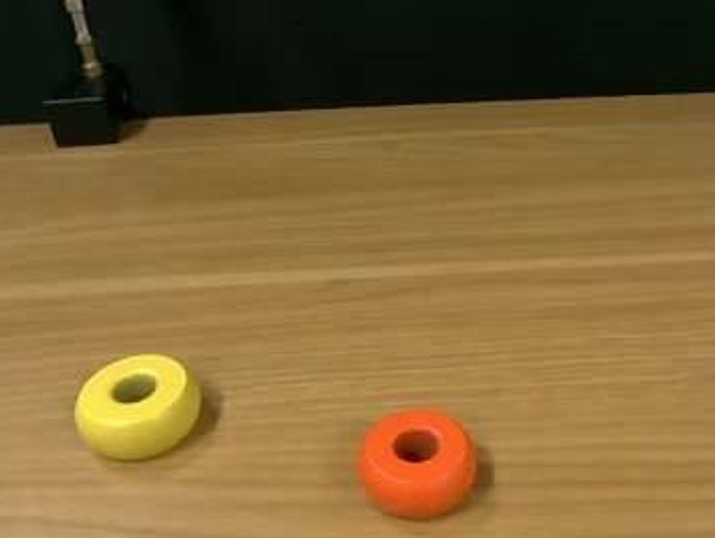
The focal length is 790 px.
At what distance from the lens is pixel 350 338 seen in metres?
0.37

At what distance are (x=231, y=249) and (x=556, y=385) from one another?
0.673 ft

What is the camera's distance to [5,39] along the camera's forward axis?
70.6 cm

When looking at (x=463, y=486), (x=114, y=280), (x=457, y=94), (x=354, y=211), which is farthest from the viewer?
(x=457, y=94)

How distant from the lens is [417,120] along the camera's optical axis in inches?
23.07

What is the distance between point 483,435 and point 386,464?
5.3 cm

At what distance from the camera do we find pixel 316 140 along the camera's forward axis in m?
0.57

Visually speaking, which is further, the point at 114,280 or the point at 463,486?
the point at 114,280

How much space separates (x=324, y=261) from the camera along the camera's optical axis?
0.43m

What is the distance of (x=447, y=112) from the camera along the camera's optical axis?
59.7 cm

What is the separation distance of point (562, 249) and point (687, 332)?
3.55 inches

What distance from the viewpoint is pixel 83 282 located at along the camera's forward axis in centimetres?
43.5

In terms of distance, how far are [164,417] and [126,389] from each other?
0.094 ft

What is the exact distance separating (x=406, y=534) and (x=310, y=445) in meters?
0.06

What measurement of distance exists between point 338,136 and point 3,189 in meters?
0.23

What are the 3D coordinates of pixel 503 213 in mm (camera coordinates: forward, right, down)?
(461, 87, -32)

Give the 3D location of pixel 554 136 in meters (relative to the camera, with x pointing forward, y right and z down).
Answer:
(0.548, 0.138, -0.092)

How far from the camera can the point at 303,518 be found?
0.28 metres

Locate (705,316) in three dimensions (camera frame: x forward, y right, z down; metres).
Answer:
(0.363, 0.167, 0.023)

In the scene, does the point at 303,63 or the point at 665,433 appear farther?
the point at 303,63

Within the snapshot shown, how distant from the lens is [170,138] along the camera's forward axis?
0.59 m

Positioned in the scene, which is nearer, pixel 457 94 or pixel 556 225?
pixel 556 225

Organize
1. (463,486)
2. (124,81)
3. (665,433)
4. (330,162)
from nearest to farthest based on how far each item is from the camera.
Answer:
(463,486) < (665,433) < (330,162) < (124,81)
